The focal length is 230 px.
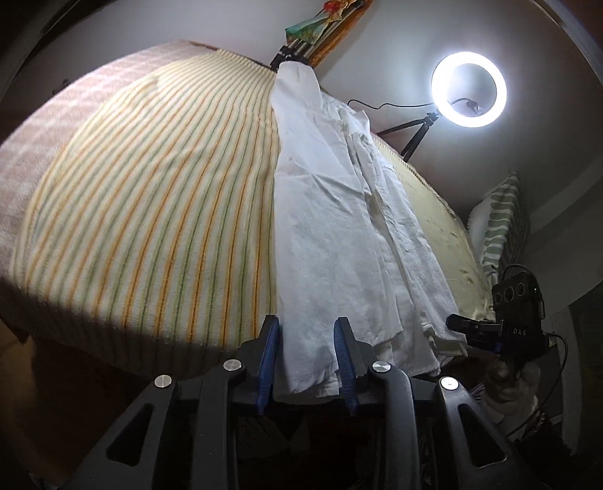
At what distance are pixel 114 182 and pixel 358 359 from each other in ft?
0.559

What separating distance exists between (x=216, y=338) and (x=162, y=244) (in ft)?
0.193

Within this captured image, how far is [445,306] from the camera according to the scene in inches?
9.18

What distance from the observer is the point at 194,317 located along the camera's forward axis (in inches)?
4.15

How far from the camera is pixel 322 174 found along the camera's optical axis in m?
0.210

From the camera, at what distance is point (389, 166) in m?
0.383

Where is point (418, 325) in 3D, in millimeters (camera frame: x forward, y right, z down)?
(188, 105, 59)

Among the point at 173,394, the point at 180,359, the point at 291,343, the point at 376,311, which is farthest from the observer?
the point at 376,311

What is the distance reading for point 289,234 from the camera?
0.151m

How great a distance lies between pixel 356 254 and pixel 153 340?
0.531 feet

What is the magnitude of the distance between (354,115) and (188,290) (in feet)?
1.811

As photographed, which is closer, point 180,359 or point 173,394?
point 173,394

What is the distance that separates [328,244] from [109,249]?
14.9 centimetres

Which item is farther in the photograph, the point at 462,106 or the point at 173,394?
the point at 462,106

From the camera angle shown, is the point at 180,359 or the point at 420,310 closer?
the point at 180,359

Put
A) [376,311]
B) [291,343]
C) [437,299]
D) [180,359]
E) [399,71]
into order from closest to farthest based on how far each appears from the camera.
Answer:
[180,359] < [291,343] < [376,311] < [437,299] < [399,71]

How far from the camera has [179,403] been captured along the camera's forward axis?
6.3cm

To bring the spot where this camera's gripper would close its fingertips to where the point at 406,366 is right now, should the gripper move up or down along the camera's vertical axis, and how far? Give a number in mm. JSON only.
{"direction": "down", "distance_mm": 54}

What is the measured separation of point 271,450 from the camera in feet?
1.097

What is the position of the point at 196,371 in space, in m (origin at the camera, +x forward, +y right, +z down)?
(0.106, -0.059, 0.061)

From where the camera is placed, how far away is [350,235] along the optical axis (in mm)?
195

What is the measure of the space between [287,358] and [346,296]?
0.071 meters

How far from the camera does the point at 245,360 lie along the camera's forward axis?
0.281ft

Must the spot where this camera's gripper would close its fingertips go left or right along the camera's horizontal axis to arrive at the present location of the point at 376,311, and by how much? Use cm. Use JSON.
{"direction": "right", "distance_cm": 5.9}

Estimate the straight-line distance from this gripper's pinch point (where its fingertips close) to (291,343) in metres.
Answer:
0.016

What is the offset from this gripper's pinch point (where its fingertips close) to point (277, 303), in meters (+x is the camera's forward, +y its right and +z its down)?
(0.004, -0.015, -0.009)

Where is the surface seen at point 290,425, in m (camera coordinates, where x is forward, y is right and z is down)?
(0.393, -0.027, 0.343)
